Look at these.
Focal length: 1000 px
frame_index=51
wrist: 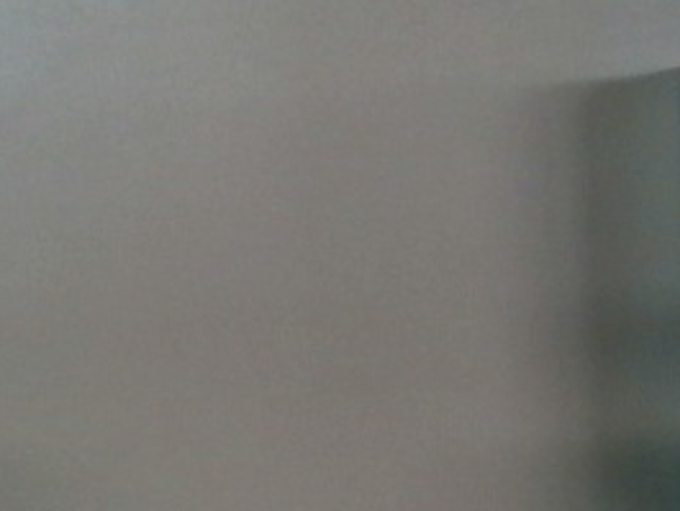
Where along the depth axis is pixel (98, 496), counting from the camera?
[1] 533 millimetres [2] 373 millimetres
[1] 533 millimetres
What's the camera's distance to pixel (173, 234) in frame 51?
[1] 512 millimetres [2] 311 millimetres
[1] 512 millimetres
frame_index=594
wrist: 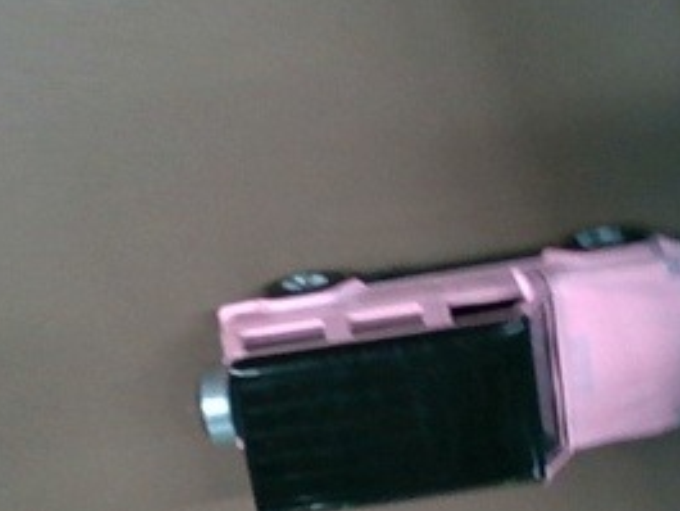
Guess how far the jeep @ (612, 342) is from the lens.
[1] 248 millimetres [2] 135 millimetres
[1] 248 millimetres
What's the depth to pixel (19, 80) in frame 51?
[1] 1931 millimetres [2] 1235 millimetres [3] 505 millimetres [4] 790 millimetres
[3] 505 millimetres
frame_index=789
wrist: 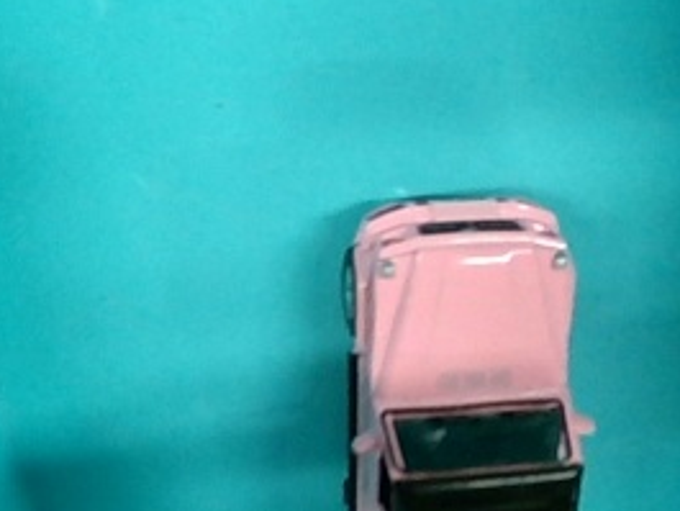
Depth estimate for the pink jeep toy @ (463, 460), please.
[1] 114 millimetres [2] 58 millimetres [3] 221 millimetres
[3] 221 millimetres
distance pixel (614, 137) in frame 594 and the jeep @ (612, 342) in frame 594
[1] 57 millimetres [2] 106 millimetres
[1] 57 millimetres
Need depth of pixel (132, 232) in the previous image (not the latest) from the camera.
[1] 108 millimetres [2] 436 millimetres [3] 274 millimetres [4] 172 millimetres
[3] 274 millimetres
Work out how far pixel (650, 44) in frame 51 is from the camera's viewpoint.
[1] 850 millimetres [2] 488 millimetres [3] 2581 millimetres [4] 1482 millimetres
[2] 488 millimetres
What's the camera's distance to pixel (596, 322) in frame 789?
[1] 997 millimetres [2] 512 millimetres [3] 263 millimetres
[3] 263 millimetres
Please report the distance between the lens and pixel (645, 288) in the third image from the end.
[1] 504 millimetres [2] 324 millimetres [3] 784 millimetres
[1] 504 millimetres
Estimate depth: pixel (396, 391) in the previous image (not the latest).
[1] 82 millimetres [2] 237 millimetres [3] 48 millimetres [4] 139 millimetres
[2] 237 millimetres
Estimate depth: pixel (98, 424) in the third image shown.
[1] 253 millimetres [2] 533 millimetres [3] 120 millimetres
[1] 253 millimetres
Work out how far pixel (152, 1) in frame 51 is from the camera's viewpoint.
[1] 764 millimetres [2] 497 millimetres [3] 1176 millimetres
[2] 497 millimetres
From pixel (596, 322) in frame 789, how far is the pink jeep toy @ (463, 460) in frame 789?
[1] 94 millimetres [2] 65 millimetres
[2] 65 millimetres
